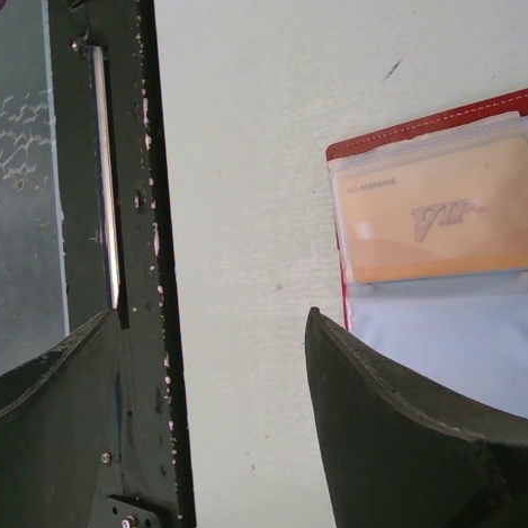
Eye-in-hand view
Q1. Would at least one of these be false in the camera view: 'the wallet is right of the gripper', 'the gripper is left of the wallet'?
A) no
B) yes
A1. A) no

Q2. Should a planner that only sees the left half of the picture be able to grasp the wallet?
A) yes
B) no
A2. B) no

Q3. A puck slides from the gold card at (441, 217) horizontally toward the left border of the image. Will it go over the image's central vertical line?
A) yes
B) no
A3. A) yes

